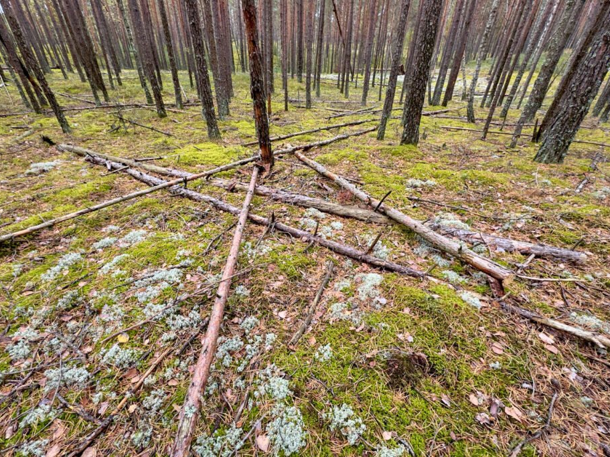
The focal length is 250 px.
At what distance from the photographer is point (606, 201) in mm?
5230

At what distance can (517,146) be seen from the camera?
945 centimetres

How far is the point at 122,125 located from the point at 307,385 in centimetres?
1366

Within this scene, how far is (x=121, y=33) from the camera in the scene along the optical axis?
33595 millimetres

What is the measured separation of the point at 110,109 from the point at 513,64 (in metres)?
22.1

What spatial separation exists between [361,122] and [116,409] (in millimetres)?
13469

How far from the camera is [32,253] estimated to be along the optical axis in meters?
4.00

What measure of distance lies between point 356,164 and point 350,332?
5455mm

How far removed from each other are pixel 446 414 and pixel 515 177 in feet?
21.7

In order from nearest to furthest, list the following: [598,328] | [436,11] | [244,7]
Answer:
[598,328] → [244,7] → [436,11]

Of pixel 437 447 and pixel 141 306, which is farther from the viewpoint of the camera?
pixel 141 306

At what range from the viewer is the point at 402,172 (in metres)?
6.91

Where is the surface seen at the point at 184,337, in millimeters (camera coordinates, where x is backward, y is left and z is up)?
(-2846, 1399, -1263)

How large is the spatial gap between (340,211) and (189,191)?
11.6 ft

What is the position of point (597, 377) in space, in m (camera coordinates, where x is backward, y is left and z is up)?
(-2.45, -2.73, -1.40)

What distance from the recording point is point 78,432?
207 cm

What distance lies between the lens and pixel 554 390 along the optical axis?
93.9 inches

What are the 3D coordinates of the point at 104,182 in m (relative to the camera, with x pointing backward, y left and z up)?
(-6.17, 5.11, 1.17)

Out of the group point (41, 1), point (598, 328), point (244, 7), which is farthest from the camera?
point (41, 1)

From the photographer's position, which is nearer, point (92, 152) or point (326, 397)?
point (326, 397)

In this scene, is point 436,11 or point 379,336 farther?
point 436,11

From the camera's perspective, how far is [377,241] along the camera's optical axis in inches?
153

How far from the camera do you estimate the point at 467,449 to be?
2042mm
